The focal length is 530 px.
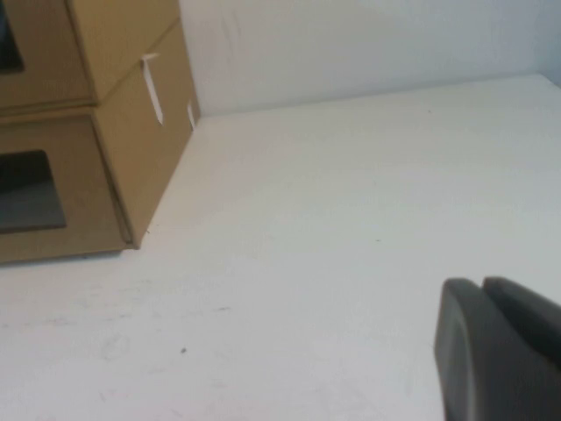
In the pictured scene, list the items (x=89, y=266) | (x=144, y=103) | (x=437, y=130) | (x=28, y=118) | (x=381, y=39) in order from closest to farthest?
(x=28, y=118), (x=89, y=266), (x=144, y=103), (x=437, y=130), (x=381, y=39)

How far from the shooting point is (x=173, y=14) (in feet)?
2.396

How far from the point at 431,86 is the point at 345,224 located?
0.418 meters

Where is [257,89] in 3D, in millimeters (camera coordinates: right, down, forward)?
(-24, -207, 827)

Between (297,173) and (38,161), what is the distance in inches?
11.11

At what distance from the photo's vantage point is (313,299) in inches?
16.44

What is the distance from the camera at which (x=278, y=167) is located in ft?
2.118

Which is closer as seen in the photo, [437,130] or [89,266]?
[89,266]

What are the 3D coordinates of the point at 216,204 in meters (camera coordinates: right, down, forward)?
(-0.062, -0.019, 0.581)

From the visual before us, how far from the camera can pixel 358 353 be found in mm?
362

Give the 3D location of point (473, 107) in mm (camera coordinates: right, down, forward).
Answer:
(274, -157, 728)

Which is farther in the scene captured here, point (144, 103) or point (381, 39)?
point (381, 39)

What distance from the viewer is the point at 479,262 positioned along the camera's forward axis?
432mm

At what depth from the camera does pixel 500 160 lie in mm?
583

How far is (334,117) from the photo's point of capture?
770 millimetres

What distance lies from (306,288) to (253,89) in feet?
1.568

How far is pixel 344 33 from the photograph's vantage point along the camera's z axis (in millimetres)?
783

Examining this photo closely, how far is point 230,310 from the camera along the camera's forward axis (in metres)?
0.418

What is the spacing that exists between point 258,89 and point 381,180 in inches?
12.88

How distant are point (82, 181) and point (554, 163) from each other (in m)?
0.475

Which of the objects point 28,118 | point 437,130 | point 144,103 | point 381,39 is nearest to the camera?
point 28,118

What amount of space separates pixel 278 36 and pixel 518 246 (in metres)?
0.492
